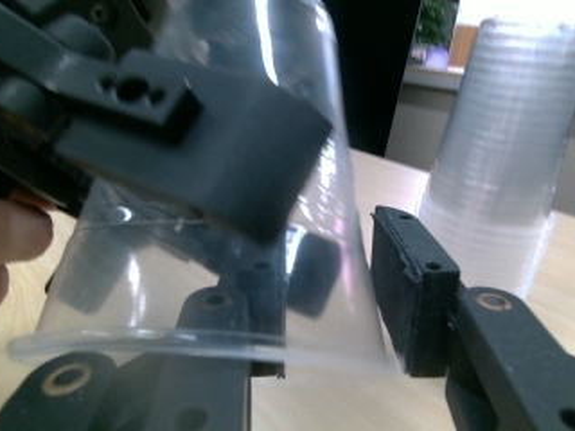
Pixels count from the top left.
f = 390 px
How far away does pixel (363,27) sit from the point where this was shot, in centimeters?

139.9 cm

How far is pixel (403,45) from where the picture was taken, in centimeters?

149.4 cm

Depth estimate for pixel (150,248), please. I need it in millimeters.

88 mm

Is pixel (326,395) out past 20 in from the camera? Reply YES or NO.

NO

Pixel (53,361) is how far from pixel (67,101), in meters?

0.042 m

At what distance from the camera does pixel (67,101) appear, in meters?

0.066 m

